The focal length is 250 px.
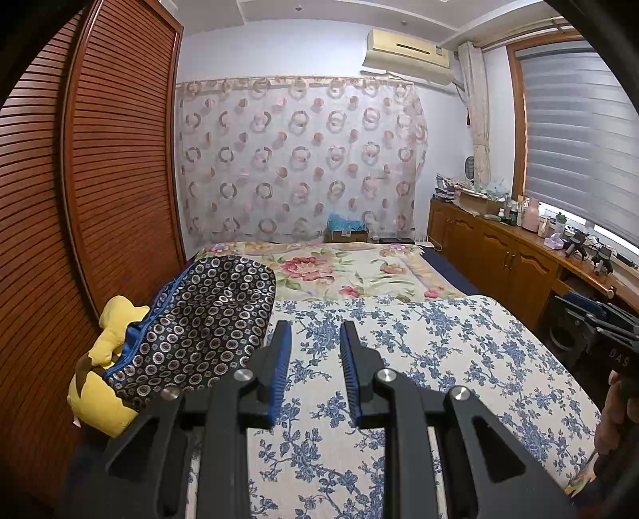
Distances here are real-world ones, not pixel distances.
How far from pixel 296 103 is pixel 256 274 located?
189.7 centimetres

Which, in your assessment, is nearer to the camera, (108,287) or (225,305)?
(225,305)

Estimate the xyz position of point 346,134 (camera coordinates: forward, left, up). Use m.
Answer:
(1.889, -0.249, 1.118)

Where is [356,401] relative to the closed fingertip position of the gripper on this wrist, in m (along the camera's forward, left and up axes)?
(-0.059, -0.013, -0.011)

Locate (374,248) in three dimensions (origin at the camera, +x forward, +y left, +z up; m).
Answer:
(1.534, -0.368, 0.105)

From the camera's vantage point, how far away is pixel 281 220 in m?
2.129

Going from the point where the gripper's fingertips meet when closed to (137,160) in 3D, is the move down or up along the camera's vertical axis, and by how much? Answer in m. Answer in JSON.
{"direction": "up", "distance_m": 0.455}

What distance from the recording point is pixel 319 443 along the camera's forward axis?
21.9 centimetres

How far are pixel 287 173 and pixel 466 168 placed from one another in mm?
1786

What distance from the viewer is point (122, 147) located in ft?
1.975

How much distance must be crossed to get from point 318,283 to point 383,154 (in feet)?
4.828

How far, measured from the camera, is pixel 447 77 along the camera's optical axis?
1.535m

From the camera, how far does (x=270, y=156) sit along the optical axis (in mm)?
1900

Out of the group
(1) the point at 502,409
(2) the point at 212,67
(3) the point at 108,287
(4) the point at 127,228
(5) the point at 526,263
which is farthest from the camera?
(2) the point at 212,67

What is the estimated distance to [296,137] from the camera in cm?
186.3

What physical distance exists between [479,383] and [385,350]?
0.165m

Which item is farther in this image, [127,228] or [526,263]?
[526,263]

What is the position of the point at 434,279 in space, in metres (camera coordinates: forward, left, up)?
(1.158, -0.601, -0.075)

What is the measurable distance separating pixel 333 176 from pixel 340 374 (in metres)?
1.948

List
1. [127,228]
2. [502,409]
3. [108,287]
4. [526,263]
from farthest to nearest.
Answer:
[526,263], [127,228], [108,287], [502,409]

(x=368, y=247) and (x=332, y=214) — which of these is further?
(x=332, y=214)

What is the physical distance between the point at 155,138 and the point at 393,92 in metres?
1.942

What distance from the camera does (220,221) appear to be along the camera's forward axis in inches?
81.03

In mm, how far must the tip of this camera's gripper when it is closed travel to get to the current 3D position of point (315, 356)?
245

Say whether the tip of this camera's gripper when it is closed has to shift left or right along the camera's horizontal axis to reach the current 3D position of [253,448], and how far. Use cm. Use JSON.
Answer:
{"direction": "left", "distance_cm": 7.0}

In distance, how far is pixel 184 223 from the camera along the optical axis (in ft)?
6.625

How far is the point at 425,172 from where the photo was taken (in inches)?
82.23
